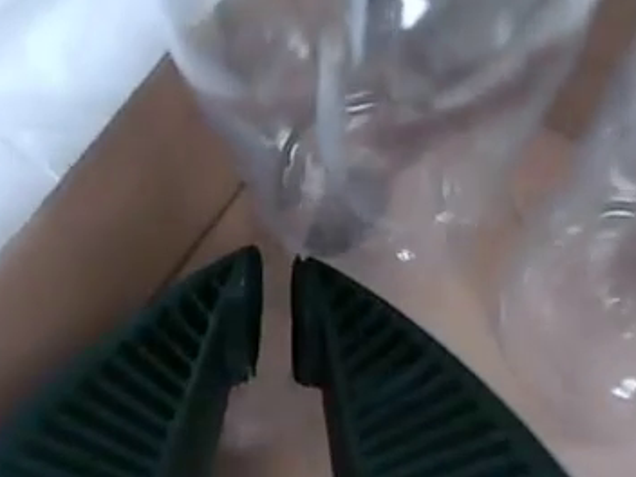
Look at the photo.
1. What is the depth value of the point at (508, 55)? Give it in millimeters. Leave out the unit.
175
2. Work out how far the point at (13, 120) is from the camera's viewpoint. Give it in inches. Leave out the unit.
7.6
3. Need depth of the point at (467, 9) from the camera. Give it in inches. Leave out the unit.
7.1
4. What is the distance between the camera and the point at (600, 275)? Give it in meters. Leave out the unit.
0.147
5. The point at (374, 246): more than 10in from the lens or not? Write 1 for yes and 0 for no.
0
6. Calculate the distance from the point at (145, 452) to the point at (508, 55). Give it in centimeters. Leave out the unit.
11.9
